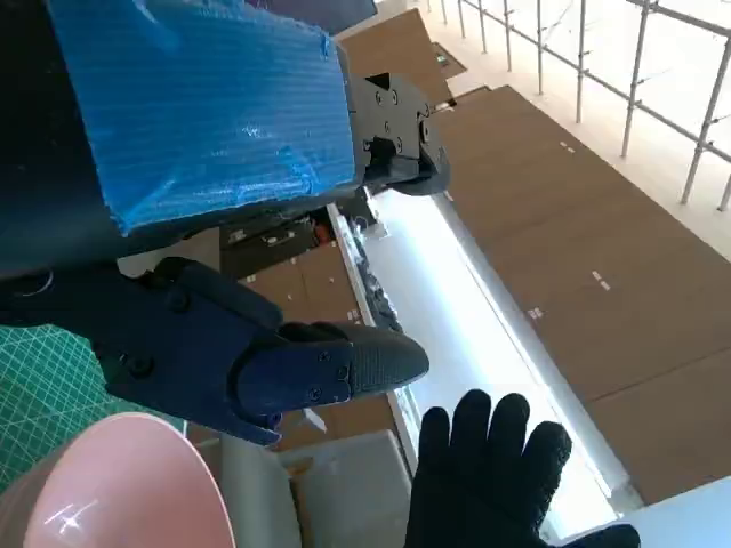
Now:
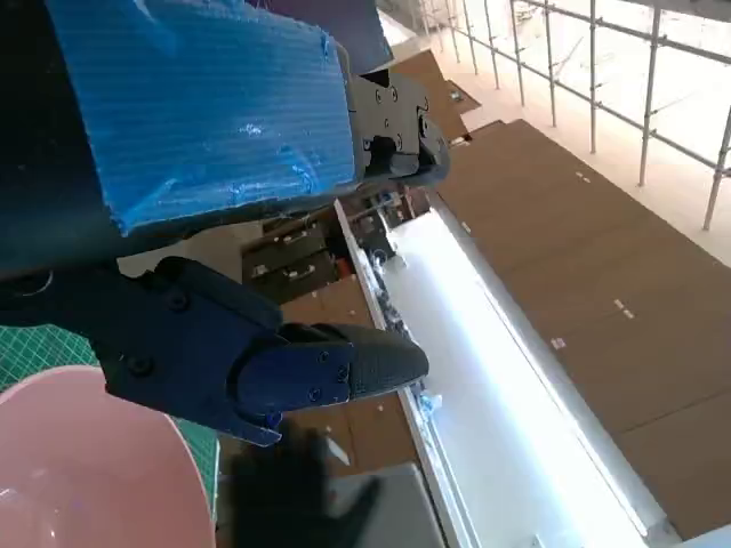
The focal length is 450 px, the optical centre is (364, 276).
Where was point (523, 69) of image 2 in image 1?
[511, 32]
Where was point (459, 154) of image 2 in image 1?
[444, 120]
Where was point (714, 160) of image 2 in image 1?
[696, 133]
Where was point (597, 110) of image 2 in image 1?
[584, 78]
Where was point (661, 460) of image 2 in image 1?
[629, 427]
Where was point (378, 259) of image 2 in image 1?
[359, 226]
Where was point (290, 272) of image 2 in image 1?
[269, 238]
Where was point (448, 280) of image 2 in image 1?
[428, 248]
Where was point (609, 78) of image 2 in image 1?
[597, 45]
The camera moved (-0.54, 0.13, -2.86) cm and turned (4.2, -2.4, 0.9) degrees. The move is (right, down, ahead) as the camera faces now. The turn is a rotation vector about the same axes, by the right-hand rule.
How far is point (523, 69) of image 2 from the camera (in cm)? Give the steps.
Match in image 1: (511, 32)
Lens distortion: small
Corrected for the turn = (511, 32) rotated by (-4.2, 2.4, -0.9) degrees = (523, 68)
Parallax in y = 68 - 69 = -1 px, too small to triangulate
Estimated depth ≈ 439.4 cm
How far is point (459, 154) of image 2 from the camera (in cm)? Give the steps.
Match in image 1: (444, 120)
Lens distortion: small
Corrected for the turn = (444, 120) rotated by (-4.2, 2.4, -0.9) degrees = (459, 154)
Parallax in x = 459 - 459 = 0 px, too small to triangulate
Estimated depth ≈ 355.6 cm
